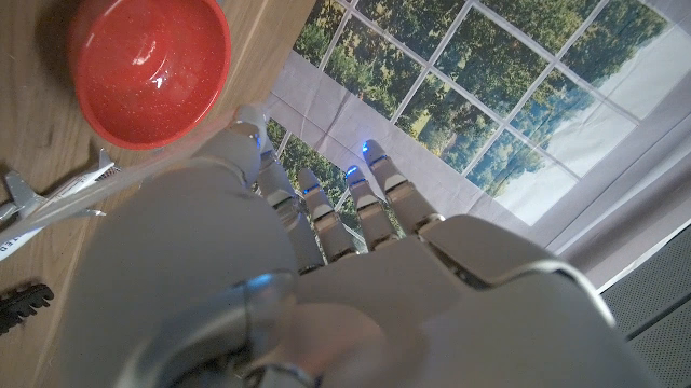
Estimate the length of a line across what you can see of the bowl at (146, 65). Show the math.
Real size ≈ 15.4 cm
Edge pixels: (71, 75), (226, 75)
Size in pixels = 226 − 71 = 155 px
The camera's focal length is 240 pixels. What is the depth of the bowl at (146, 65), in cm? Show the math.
Depth = focal length × real size / size in pixels = 240 × 15.4 / 155 = 23.8 cm
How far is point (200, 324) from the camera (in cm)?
4.3
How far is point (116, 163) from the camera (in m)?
0.31
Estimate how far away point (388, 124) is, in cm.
55.2
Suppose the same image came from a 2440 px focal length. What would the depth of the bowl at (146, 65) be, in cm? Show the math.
Depth = focal length × real size / size in pixels = 2440 × 15.4 / 155 = 242.4 cm
